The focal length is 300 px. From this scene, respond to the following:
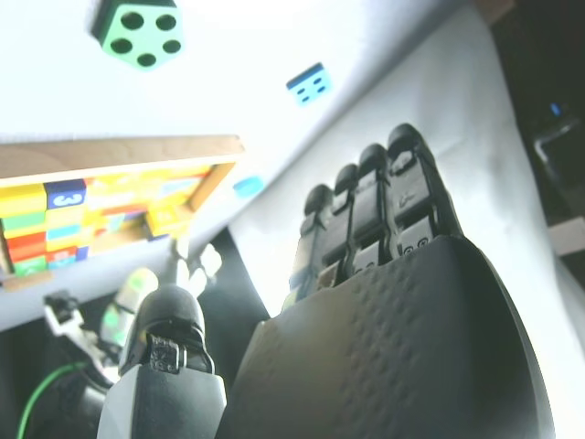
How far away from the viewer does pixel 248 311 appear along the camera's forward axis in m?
0.801

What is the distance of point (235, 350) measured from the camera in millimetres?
821

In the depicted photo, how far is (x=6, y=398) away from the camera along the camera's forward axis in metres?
0.607

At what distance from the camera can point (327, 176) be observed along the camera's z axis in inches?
19.46

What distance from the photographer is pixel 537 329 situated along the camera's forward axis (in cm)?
38.4

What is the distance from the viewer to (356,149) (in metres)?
0.455

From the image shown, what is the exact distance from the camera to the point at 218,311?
0.836m
